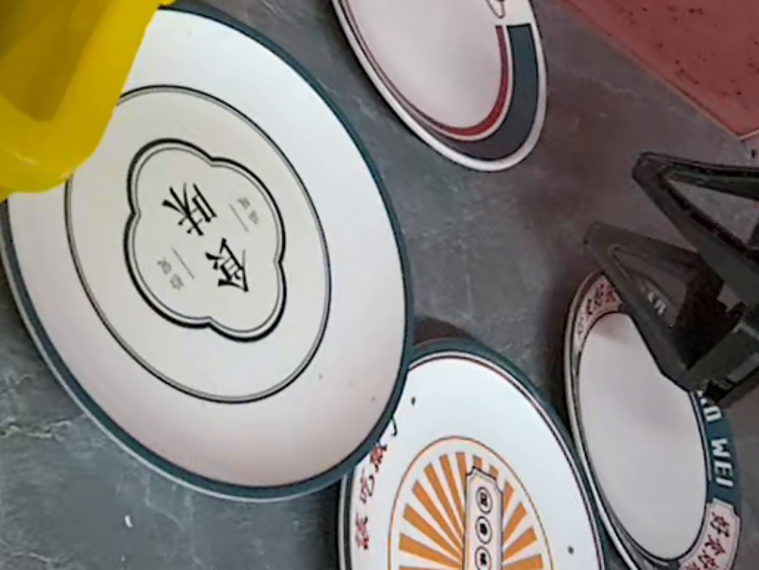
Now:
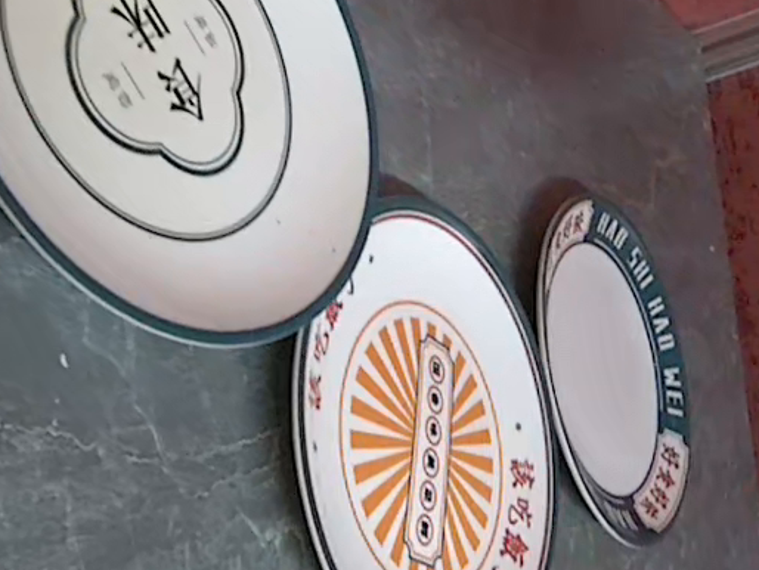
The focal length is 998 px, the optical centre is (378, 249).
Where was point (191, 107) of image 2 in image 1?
[236, 280]
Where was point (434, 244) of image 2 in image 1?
[475, 379]
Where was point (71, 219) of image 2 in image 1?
[129, 395]
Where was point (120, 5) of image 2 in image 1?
[170, 197]
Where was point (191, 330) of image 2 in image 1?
[239, 487]
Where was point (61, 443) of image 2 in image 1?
out of view
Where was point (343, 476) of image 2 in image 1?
out of view
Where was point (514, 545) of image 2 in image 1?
out of view
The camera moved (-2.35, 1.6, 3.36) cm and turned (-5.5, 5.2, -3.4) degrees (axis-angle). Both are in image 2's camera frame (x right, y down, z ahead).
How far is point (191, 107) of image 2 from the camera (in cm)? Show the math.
Same point in image 1: (236, 280)
Lens distortion: small, but non-square pixels can throw off triangulation
Estimated depth: about 33.5 cm
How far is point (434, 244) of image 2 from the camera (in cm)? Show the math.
Same point in image 1: (475, 379)
Lens distortion: small, but non-square pixels can throw off triangulation
Estimated depth: about 43.6 cm
